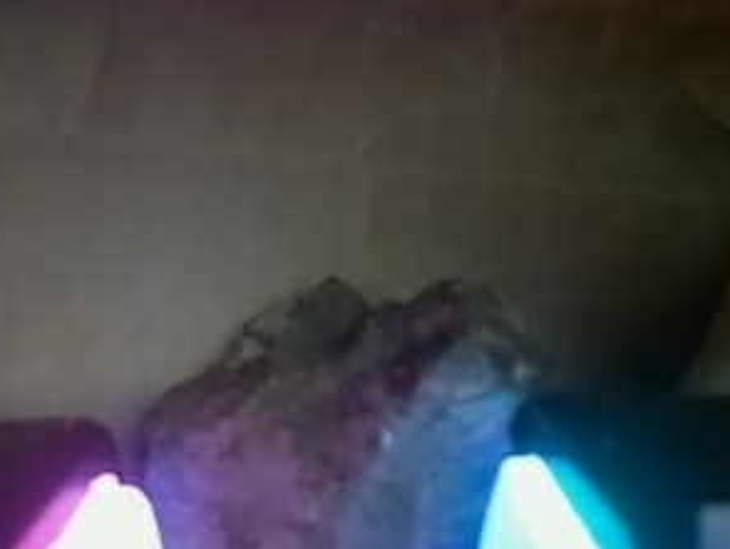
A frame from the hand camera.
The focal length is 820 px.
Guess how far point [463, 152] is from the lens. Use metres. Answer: 0.091
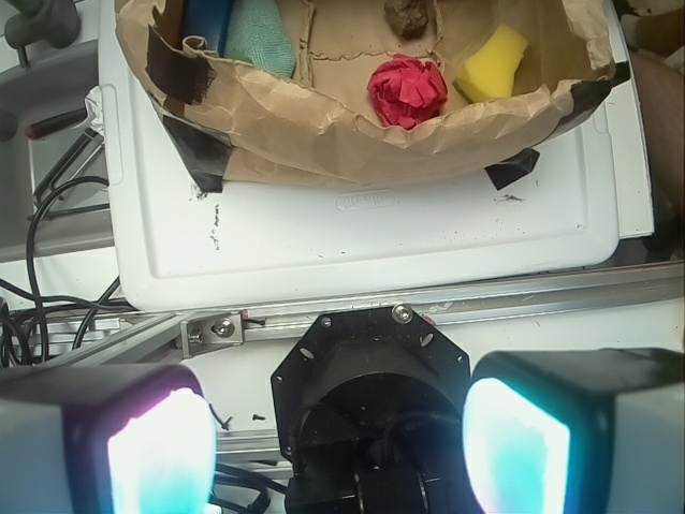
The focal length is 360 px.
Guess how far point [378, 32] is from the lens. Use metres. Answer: 0.278
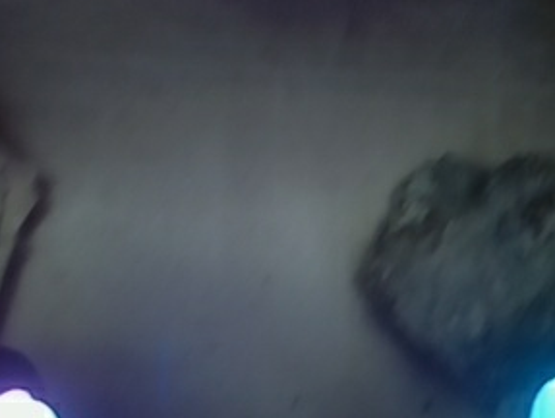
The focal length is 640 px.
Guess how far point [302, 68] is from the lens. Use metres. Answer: 0.105
